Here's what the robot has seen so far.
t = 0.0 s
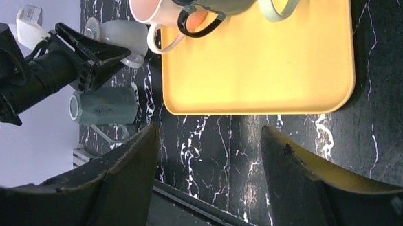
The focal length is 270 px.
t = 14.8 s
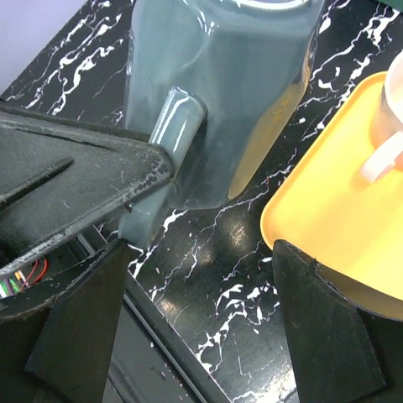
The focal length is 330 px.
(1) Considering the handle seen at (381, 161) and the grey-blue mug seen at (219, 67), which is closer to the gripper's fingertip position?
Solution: grey-blue mug
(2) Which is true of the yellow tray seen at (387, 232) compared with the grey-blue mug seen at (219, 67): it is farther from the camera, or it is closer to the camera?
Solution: farther
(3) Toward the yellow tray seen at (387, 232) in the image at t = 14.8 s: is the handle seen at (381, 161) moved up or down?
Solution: down
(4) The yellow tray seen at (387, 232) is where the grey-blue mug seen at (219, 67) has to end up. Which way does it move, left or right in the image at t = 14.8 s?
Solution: right
